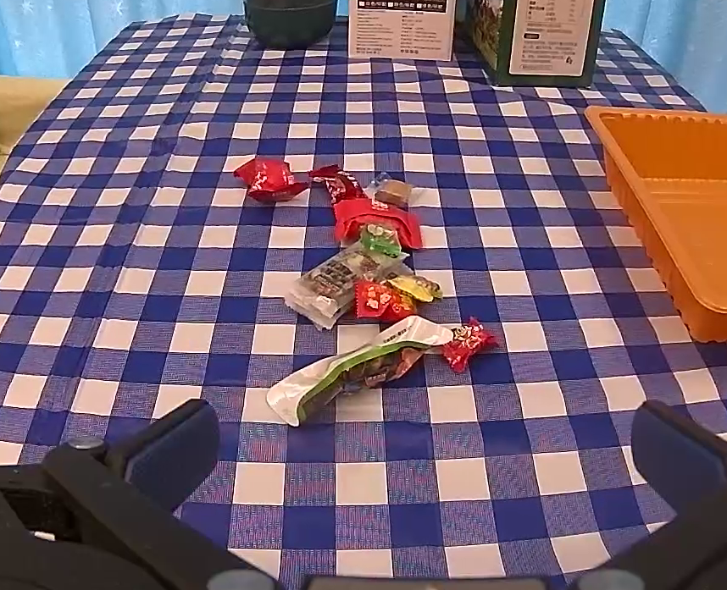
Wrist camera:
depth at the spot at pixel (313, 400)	0.344m.
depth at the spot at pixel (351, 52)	0.754m.
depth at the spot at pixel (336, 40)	0.800m.
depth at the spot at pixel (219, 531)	0.313m.
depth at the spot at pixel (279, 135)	0.602m.
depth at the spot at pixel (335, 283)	0.422m.
